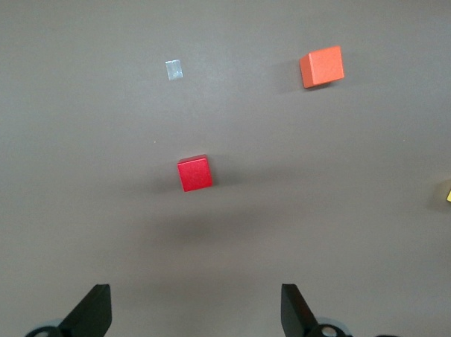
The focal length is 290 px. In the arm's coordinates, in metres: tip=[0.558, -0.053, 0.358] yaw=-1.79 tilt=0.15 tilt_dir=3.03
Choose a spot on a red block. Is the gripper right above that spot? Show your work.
Red block: pixel (195, 173)
Spot straight below the gripper: (205, 173)
Error right in the picture ≈ -0.016 m
Error up in the picture ≈ 0.000 m
Picture right, in the arm's axes = (cos(yaw), sin(yaw)) = (cos(-1.79), sin(-1.79)) = (-0.217, -0.976)
Picture up, in the arm's axes = (-sin(yaw), cos(yaw)) = (0.976, -0.217)
Move = error right * picture right + error up * picture up = -0.016 * (-0.217, -0.976) + 0.000 * (0.976, -0.217) = (0.003, 0.016) m
Goal = tip + move = (0.558, -0.053) + (0.003, 0.016) = (0.561, -0.037) m
Length of the move = sqrt(0.003^2 + 0.016^2) = 0.016 m
Lined up (within 0.02 m)? 0.016 < 0.02, so yes
